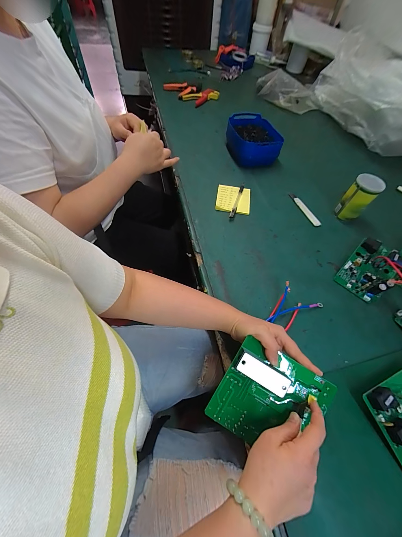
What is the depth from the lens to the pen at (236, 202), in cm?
62.8
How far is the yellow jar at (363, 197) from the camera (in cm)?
58.1
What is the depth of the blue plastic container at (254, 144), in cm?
75.6
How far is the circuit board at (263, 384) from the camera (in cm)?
32.6
